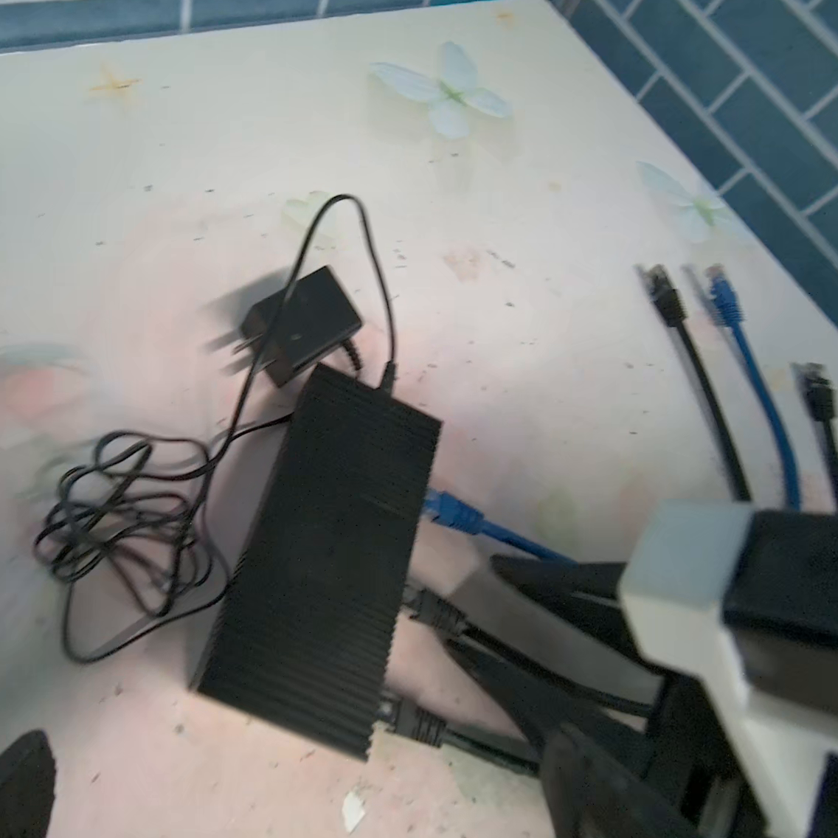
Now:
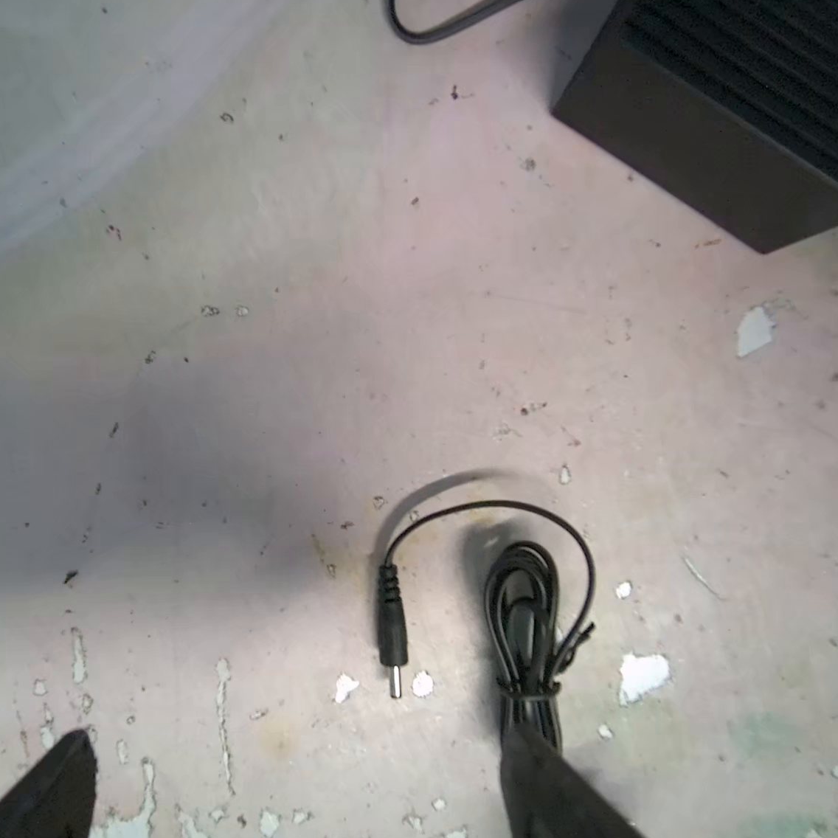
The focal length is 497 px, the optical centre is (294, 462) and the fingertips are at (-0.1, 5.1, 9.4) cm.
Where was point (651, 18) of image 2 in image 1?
[222, 681]
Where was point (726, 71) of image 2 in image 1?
[267, 700]
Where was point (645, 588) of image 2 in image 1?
out of view
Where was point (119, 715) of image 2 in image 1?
out of view
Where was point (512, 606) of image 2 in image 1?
out of view
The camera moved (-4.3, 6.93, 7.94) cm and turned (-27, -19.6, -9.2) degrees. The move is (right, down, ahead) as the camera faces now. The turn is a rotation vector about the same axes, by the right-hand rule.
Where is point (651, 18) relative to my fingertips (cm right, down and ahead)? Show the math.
In image 1: (222, 681)
Lens distortion: small, but non-square pixels can throw off triangulation
Estimated depth ≈ 10.3 cm
Right of the camera ≈ 7.4 cm
Down from the camera ≈ -8.6 cm
From the fingertips = (right, down, depth) − fingertips = (7.4, -8.6, 10.3) − (-0.1, 5.1, 9.4) = (7.5, -13.7, 0.9) cm
Between the fingers? no
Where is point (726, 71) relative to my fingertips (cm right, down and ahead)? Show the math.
In image 1: (267, 700)
Lens distortion: small, but non-square pixels can throw off triangulation
Estimated depth ≈ 10.3 cm
Right of the camera ≈ 9.0 cm
Down from the camera ≈ -7.6 cm
From the fingertips = (right, down, depth) − fingertips = (9.0, -7.6, 10.3) − (-0.1, 5.1, 9.4) = (9.1, -12.7, 0.9) cm
Between the fingers? no
